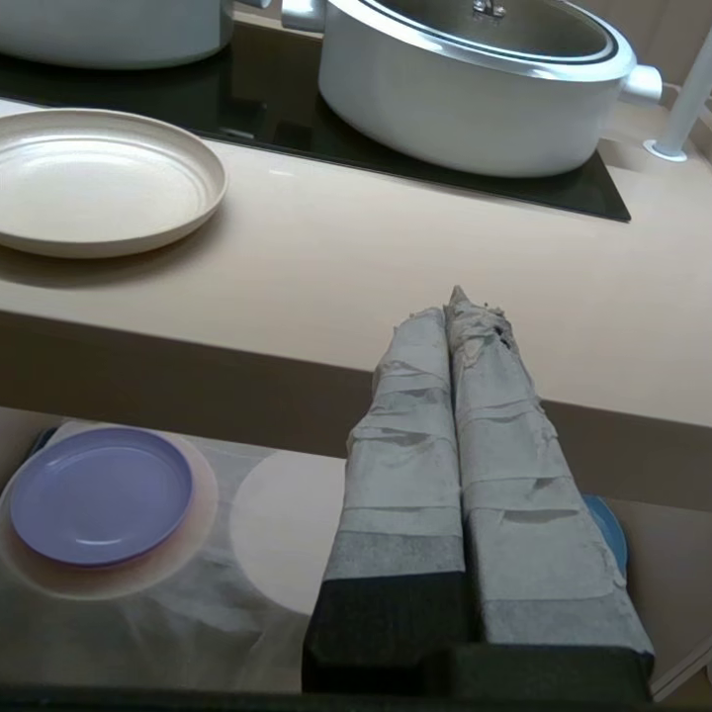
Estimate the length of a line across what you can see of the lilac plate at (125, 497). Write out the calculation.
True size ≈ 19.2 cm
Edges: (11, 497), (190, 497)
Size in the image = 190 - 11 = 179 px
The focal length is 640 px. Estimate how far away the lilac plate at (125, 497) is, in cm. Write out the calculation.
Distance from the camera = focal length · true size / size in the image = 640 · 19.2 / 179 = 68.6 cm
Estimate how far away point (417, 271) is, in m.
0.48
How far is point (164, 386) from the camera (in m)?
0.40
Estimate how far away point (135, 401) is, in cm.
41.6
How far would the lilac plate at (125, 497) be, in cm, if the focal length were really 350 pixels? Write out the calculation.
Distance from the camera = focal length · true size / size in the image = 350 · 19.2 / 179 = 37.5 cm
